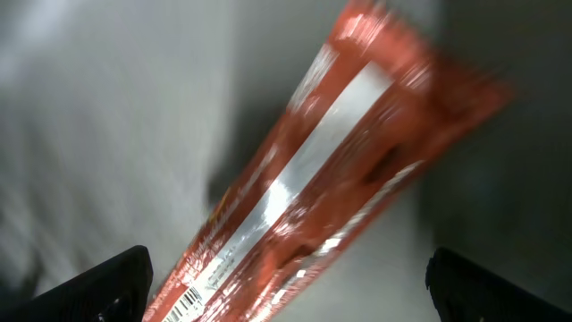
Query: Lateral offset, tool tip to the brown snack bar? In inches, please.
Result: 1.2 in to the right, approximately.
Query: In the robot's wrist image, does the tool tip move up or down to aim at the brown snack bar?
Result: Up, in its own frame.
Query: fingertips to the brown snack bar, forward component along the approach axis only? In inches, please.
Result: Approx. 0.7 in.
